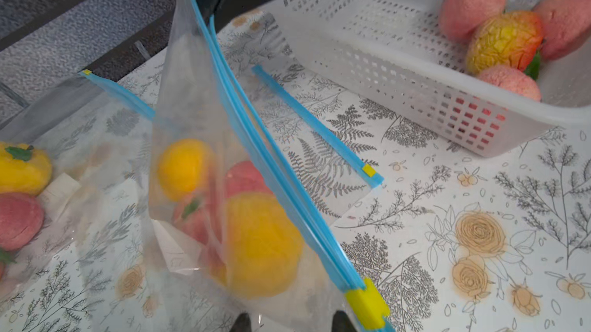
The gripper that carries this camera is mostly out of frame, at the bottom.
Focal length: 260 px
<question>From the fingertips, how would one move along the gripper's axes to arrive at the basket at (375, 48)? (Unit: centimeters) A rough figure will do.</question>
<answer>8 cm right, 8 cm up and 19 cm forward.</answer>
